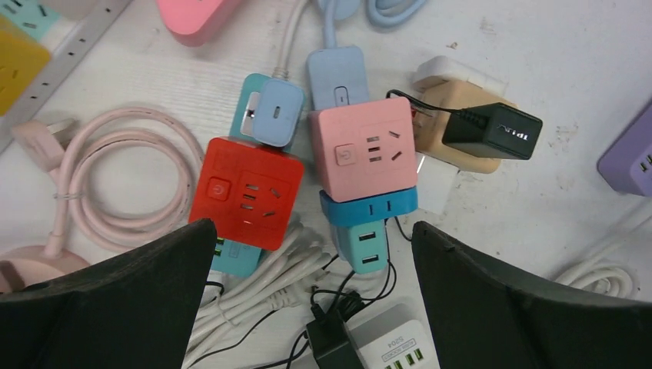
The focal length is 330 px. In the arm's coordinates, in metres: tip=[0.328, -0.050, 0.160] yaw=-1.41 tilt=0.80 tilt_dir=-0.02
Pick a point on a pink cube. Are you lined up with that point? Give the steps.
Pink cube: pixel (364, 150)
Going straight down, the gripper lands at: (299, 205)
Gap right in the picture ~ 0.040 m
Gap up in the picture ~ 0.034 m
Picture right, in the arm's axes = (cos(yaw), sin(yaw)) = (cos(-1.41), sin(-1.41)) = (0.160, -0.987)
Picture up, in the arm's axes = (-sin(yaw), cos(yaw)) = (0.987, 0.160)
Move = gap right * picture right + gap up * picture up = 0.040 * (0.160, -0.987) + 0.034 * (0.987, 0.160) = (0.040, -0.034) m
Goal = tip + move = (0.328, -0.050) + (0.040, -0.034) = (0.368, -0.084) m
Length of the move = sqrt(0.040**2 + (-0.034)**2) = 0.052 m
Lined up (within 0.02 m)? 0.052 >= 0.02, so no
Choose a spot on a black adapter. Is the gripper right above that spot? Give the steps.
Black adapter: pixel (493, 131)
Going straight down, the gripper lands at: (299, 205)
Gap right in the picture ~ 0.108 m
Gap up in the picture ~ 0.046 m
Picture right, in the arm's axes = (cos(yaw), sin(yaw)) = (cos(-1.41), sin(-1.41)) = (0.160, -0.987)
Picture up, in the arm's axes = (-sin(yaw), cos(yaw)) = (0.987, 0.160)
Move = gap right * picture right + gap up * picture up = 0.108 * (0.160, -0.987) + 0.046 * (0.987, 0.160) = (0.063, -0.099) m
Goal = tip + move = (0.328, -0.050) + (0.063, -0.099) = (0.391, -0.149) m
Length of the move = sqrt(0.063**2 + (-0.099)**2) = 0.117 m
Lined up (within 0.02 m)? 0.117 >= 0.02, so no
